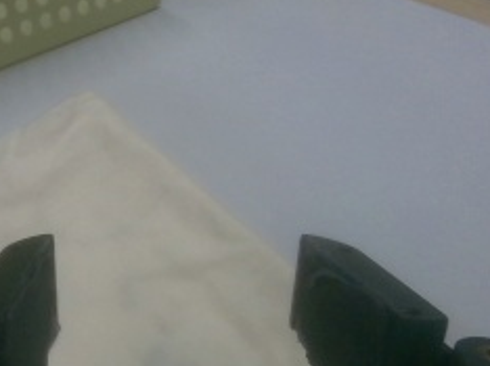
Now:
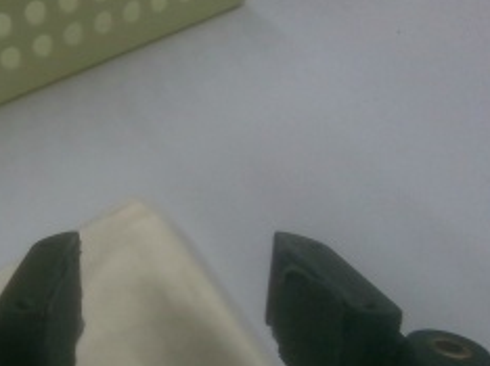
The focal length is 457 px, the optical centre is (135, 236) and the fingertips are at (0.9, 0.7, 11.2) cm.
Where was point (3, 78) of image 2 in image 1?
[1, 49]
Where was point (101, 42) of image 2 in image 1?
[64, 28]
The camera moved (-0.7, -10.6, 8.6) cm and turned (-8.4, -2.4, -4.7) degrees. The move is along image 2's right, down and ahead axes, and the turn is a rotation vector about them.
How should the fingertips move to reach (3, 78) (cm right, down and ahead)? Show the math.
In image 1: (1, 49)
Lens distortion: small
With the camera's turn undone = (1, 49) rotated by (8.4, 2.4, 4.7) degrees = (32, -43)
Disparity in y = -43 - 78 = -121 px
Pixels from centre = -43 - 236 = -279 px
Depth = (focal length · move down - pixels from centre · move ahead) / disparity = (457 · (-10.6) - (-279) · 8.6) / (-121) = (-4844.2 - (-2399.4)) / (-121) = -2444.8 / (-121) = 20.2 cm
Right of the camera = (x - centre x) · depth / focal length = (3 - 135) · 20.2 / 457 = -5.8 cm
Down from the camera = (y - centre y) · depth / focal length = (78 - 236) · 20.2 / 457 = -7.0 cm
From the fingertips = (right, down, depth) - fingertips = (-5.8, -7.0, 20.2) - (0.9, 0.7, 11.2) = (-6.7, -7.7, 9.0) cm
Would closing now pinch that exact spot? no
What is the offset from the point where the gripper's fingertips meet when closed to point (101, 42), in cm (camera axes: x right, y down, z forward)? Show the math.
In image 1: (64, 28)
Lens distortion: small
With the camera's turn undone = (64, 28) rotated by (8.4, 2.4, 4.7) degrees = (100, -63)
Disparity in y = -63 - 42 = -105 px
Pixels from centre = -63 - 236 = -299 px
Depth = (focal length · move down - pixels from centre · move ahead) / disparity = (457 · (-10.6) - (-299) · 8.6) / (-105) = (-4844.2 - (-2571.4)) / (-105) = -2272.8 / (-105) = 21.6 cm
Right of the camera = (x - centre x) · depth / focal length = (101 - 135) · 21.6 / 457 = -1.6 cm
Down from the camera = (y - centre y) · depth / focal length = (42 - 236) · 21.6 / 457 = -9.2 cm
From the fingertips = (right, down, depth) - fingertips = (-1.6, -9.2, 21.6) - (0.9, 0.7, 11.2) = (-2.5, -9.9, 10.4) cm
Would closing now pinch that exact spot? no
